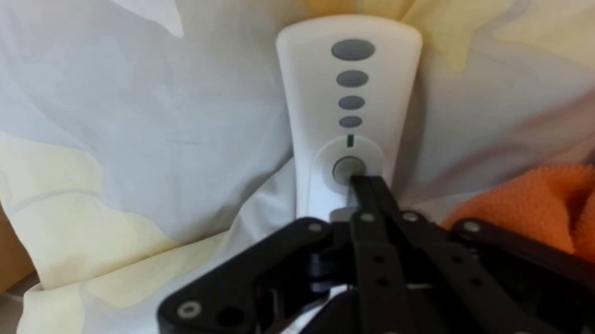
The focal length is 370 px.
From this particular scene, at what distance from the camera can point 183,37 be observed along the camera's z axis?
16.4cm

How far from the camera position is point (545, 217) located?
124mm

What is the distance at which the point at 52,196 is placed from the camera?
0.23m

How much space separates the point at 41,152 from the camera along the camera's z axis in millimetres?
214

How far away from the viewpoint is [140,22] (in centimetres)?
16.5

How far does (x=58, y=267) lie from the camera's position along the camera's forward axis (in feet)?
0.85

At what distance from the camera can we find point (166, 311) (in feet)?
0.28

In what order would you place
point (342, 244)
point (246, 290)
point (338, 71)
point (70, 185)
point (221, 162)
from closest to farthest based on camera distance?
point (246, 290)
point (342, 244)
point (338, 71)
point (221, 162)
point (70, 185)

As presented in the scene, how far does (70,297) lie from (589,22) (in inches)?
12.14

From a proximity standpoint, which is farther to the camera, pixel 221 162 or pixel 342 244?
pixel 221 162

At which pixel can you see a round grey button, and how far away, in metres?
[346, 169], 0.163 metres

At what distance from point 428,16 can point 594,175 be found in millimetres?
85

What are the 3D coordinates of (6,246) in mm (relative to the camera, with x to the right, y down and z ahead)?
(-848, 233, 1091)

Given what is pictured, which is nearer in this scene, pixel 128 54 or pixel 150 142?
pixel 128 54

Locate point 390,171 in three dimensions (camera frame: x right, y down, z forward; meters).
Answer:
(0.041, 0.002, 0.164)

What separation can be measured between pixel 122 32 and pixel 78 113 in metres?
0.06

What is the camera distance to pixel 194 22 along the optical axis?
0.526ft

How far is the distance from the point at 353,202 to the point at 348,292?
0.06 metres

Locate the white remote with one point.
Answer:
(310,96)
